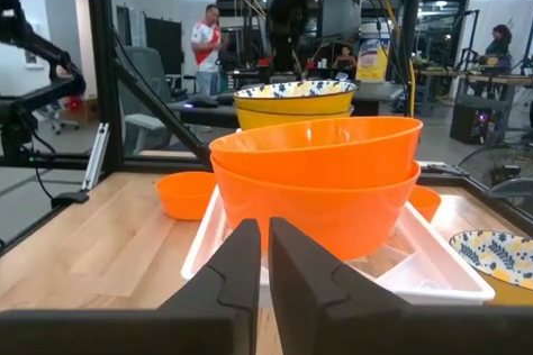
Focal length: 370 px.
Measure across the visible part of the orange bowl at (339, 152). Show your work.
Physical size ≈ 9.9 cm
Edge pixels: (211, 152), (414, 152)
Size in the image = 414 - 211 = 203 px
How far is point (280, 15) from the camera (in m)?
0.663
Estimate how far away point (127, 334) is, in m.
0.035
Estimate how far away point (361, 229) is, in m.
0.171
